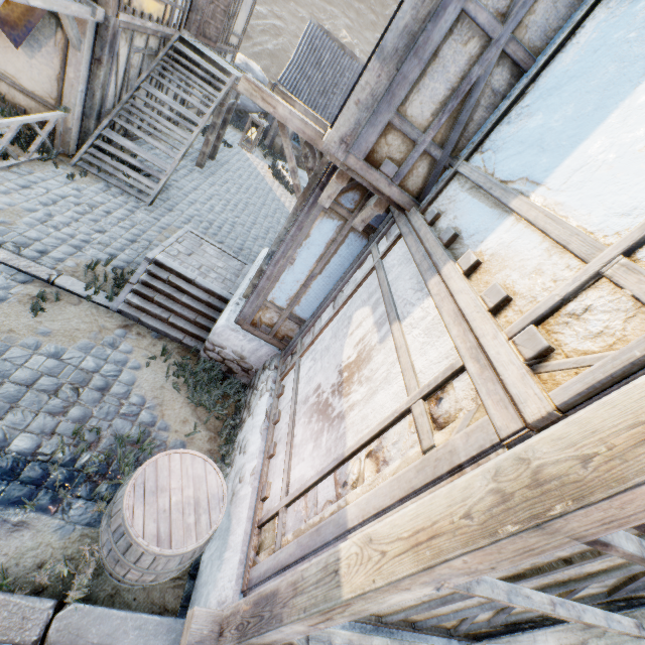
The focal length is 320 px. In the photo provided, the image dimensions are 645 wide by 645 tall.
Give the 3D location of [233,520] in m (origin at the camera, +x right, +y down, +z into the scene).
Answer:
(-0.95, 2.10, 3.43)

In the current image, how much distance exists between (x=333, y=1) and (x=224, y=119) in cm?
8139

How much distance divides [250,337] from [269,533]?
2908mm

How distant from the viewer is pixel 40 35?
21.8ft

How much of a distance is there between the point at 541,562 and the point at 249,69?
23.4 meters

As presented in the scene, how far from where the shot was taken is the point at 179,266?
19.3 ft

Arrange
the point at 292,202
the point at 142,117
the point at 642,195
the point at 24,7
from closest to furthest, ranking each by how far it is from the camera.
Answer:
the point at 642,195
the point at 24,7
the point at 142,117
the point at 292,202

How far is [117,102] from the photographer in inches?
320

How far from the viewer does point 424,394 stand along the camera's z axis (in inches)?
79.4

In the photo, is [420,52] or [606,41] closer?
[606,41]

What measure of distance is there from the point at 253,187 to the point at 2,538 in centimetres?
1228

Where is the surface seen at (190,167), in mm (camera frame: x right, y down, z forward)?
(-4435, -5217, 10875)

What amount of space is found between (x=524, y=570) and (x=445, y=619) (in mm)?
1360

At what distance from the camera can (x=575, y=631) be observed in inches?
112

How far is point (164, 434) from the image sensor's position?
445 centimetres

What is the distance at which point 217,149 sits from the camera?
1213 cm

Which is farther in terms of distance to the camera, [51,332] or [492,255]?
[51,332]

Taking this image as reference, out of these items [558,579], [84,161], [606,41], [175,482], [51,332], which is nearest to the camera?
[606,41]

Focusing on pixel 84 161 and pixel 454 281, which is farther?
pixel 84 161

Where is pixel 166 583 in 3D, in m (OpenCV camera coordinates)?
(-1.65, 2.76, 3.42)

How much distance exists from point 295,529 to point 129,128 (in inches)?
381

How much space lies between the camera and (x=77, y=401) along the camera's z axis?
4129mm

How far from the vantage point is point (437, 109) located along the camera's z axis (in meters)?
2.97
